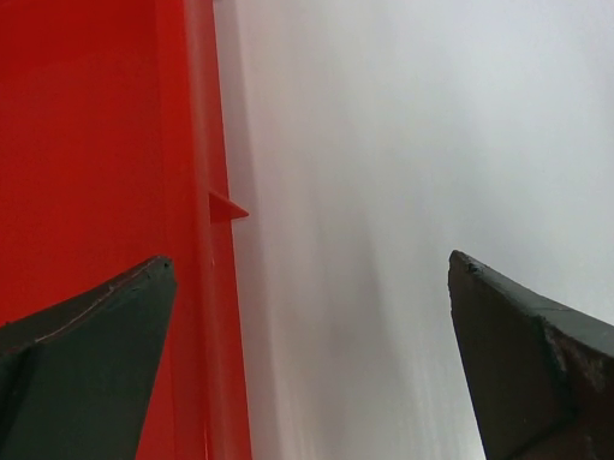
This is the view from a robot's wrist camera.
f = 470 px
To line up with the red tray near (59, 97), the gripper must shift left.
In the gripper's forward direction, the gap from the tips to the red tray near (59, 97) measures 0.17m.
